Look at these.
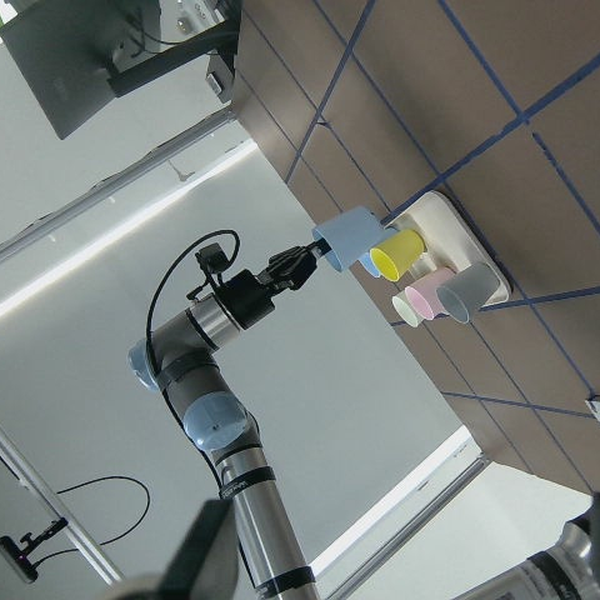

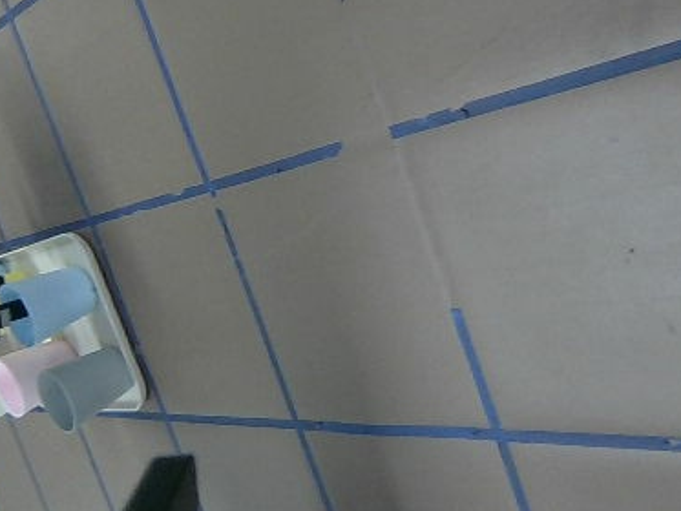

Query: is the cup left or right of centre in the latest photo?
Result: left
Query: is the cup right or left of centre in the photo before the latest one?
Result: right
